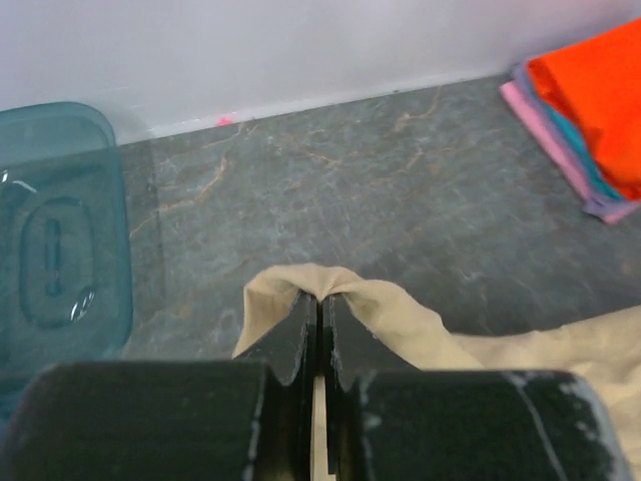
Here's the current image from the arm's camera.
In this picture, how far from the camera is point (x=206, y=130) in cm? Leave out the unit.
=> 57.8
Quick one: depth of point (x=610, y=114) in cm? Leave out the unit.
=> 49.4
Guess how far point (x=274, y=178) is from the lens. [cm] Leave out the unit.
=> 55.2
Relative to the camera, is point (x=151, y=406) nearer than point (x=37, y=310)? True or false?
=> True
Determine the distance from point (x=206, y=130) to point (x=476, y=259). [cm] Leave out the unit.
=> 42.2
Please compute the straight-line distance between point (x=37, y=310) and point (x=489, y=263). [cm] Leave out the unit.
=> 58.2
